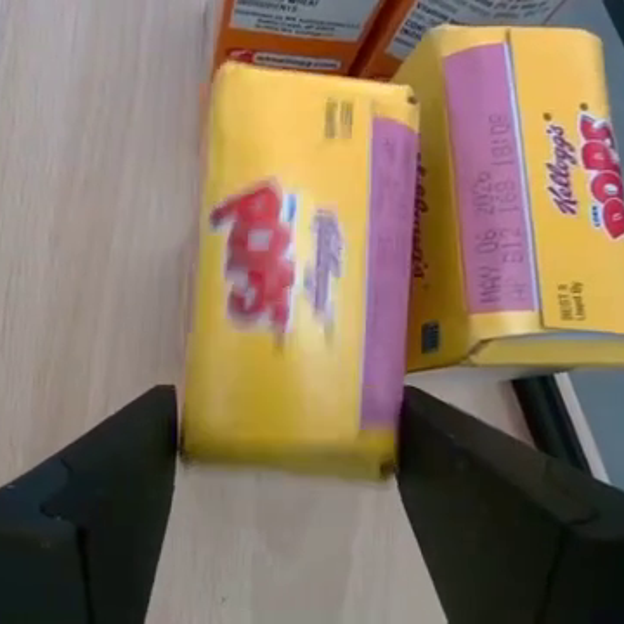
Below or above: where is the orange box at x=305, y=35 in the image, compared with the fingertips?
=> Above.
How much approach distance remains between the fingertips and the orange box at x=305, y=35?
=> 3.1 inches.
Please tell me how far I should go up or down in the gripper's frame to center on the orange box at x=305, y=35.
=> Up 2.9 inches.
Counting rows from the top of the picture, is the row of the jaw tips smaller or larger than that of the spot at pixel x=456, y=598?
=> Smaller.
